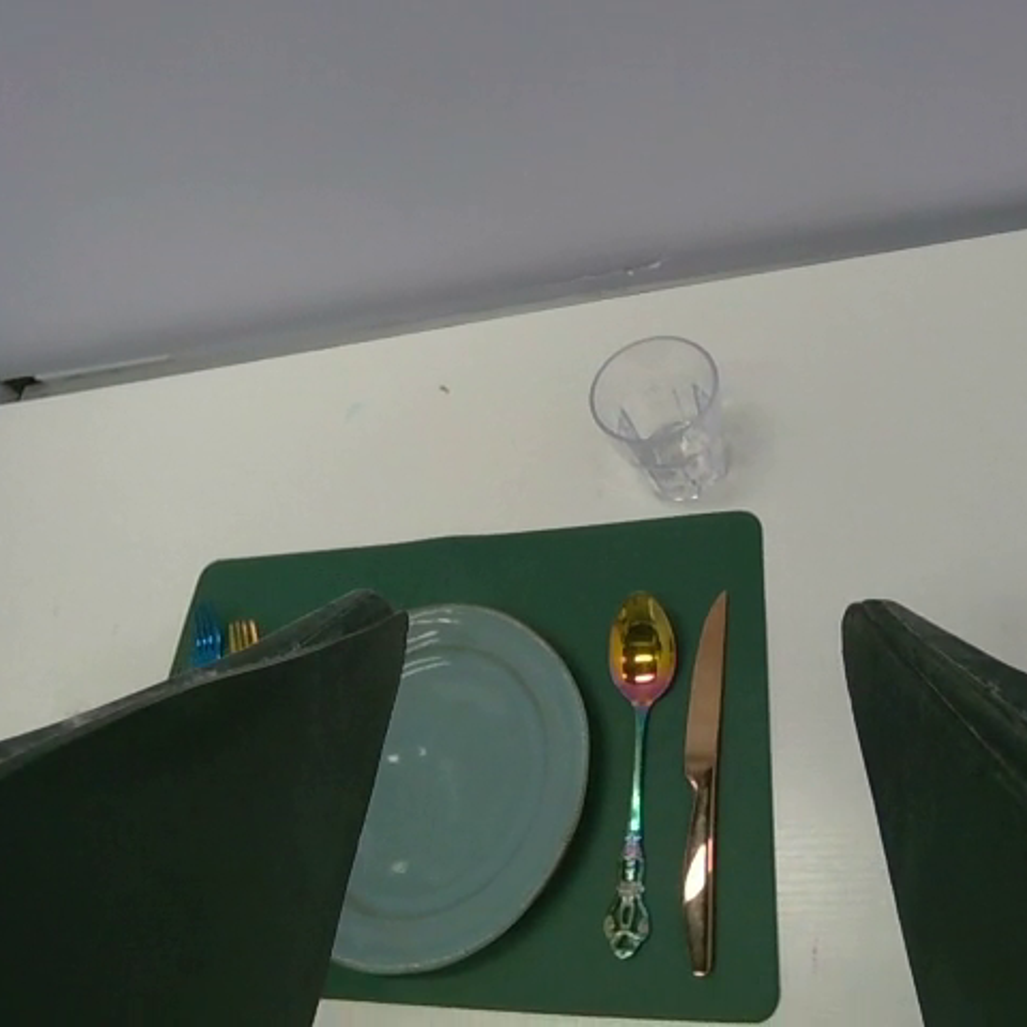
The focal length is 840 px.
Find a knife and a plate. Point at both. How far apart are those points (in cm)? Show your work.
Knife: at (709, 679), depth ≈ 51.2 cm
Plate: at (480, 786), depth ≈ 51.3 cm
Gap across the image ≈ 15.5 cm
Depth gap = 51.3 - 51.2 = 0.1 cm
Total distance = √(gap across the image² + depth gap²) = √(15.5² + 0.1²) = 15.5 cm
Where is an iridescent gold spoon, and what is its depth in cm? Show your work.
Location: (642, 653)
Opposite edges: (637, 951), (642, 594)
Size in pixels = √((642 - 637)² + (951 - 594)²) = 357 px
Physical size ≈ 19.9 cm
Distance = focal length · physical size / size in pixels = 840 · 19.9 / 357 = 46.8 cm
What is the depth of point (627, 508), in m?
0.596
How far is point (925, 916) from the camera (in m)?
0.110
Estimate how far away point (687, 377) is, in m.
0.552
